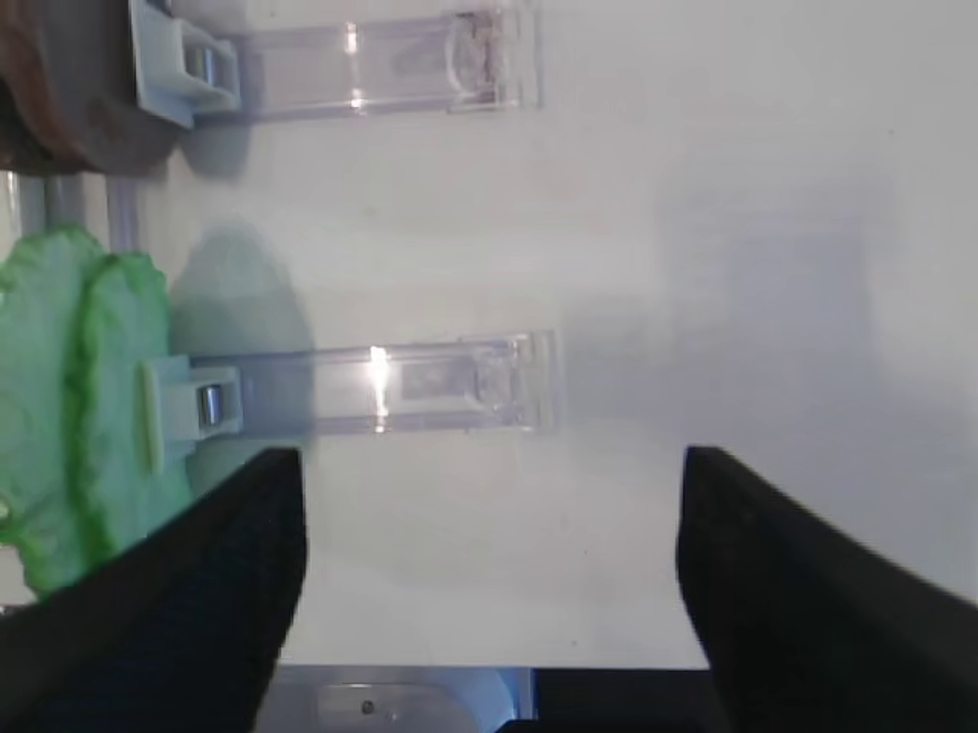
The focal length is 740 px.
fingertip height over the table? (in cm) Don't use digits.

seventeen centimetres

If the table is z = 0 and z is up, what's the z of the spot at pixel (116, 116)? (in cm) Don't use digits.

five centimetres

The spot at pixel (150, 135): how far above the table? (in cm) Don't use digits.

three centimetres

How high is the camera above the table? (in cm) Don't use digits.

twenty-nine centimetres

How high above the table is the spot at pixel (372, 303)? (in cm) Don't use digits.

zero centimetres

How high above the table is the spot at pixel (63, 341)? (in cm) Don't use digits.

nine centimetres

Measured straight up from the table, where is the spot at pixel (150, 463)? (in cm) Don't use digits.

five centimetres

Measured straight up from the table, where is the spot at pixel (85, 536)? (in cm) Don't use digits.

ten centimetres

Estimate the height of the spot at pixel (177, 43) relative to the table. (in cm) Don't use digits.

four centimetres

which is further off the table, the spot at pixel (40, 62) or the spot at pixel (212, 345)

the spot at pixel (40, 62)

